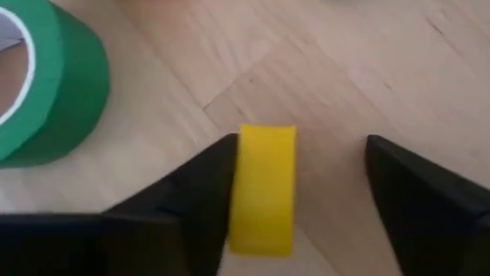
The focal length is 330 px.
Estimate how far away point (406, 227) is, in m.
0.08
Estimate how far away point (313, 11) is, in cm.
12.1
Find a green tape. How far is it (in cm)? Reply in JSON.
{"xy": [17, 75], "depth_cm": 12.1}
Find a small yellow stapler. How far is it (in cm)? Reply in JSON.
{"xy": [264, 186], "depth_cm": 8.9}
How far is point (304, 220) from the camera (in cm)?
10.9
